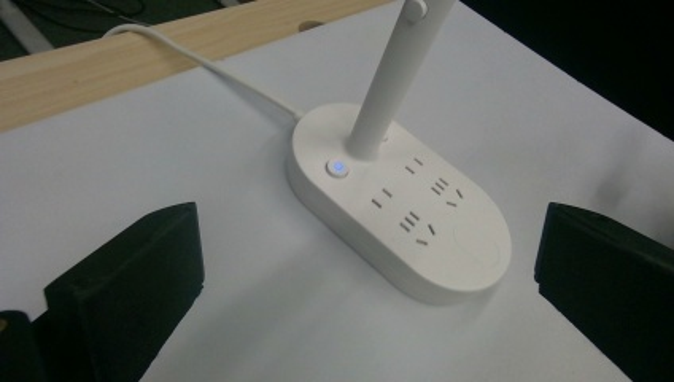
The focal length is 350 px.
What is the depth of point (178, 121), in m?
0.266
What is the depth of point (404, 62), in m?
0.184
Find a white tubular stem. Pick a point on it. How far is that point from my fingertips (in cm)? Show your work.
Where the fingertips would meet: at (368, 210), depth: about 11.2 cm
White tubular stem: at (422, 18), depth: about 16.3 cm
Forward = object depth - fingertip depth = 16.3 - 11.2 = 5.1 cm
Right of the fingertips: about 3.0 cm
Down from the fingertips: about -8.8 cm
Distance = sqrt(forward^2 + right^2 + down^2) = sqrt(5.1^2 + 3.0^2 + (-8.8)^2) = 10.6 cm
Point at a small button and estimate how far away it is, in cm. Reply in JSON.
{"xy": [337, 169], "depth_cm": 23.7}
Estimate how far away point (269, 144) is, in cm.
27.6
